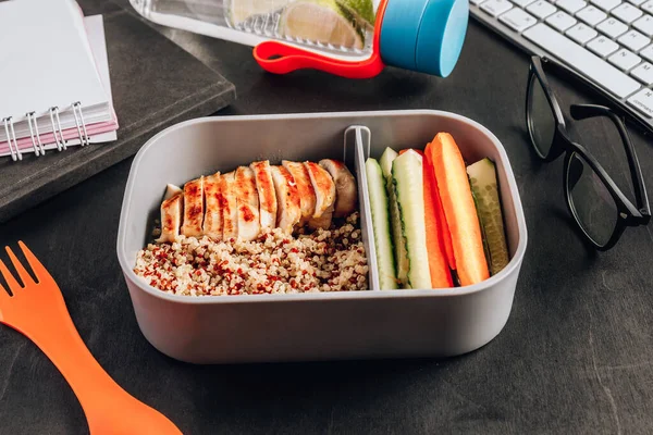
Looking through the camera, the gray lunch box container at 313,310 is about 0.469 meters away.
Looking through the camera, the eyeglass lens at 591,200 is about 0.557 meters away.
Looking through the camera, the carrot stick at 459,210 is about 0.520 meters away.
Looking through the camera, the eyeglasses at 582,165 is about 0.567 meters away.
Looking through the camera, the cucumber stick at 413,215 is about 0.519 meters away.
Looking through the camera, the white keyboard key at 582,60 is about 0.653 meters away.
